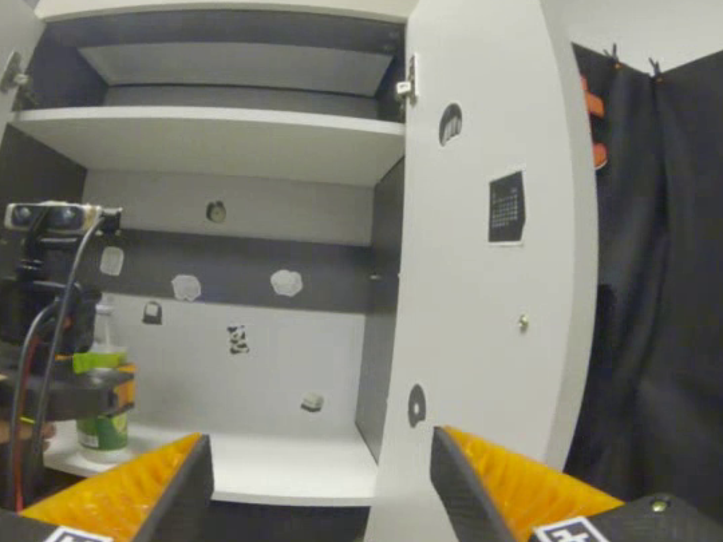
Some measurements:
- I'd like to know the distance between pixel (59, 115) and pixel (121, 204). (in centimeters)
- About 27.5 centimeters apart.
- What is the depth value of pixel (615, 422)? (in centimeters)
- I'd estimate 95.7 centimeters.
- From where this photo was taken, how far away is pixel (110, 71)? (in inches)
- Close to 21.6 inches.
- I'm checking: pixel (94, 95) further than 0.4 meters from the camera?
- Yes
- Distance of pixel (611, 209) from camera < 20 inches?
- No
